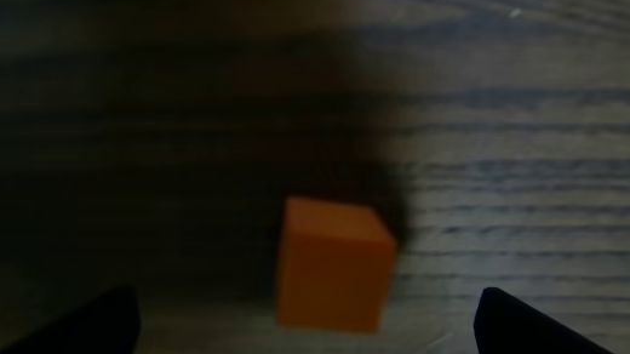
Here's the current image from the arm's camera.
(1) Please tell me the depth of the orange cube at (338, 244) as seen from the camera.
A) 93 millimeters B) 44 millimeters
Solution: A)
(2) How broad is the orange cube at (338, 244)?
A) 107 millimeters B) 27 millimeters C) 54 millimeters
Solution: B)
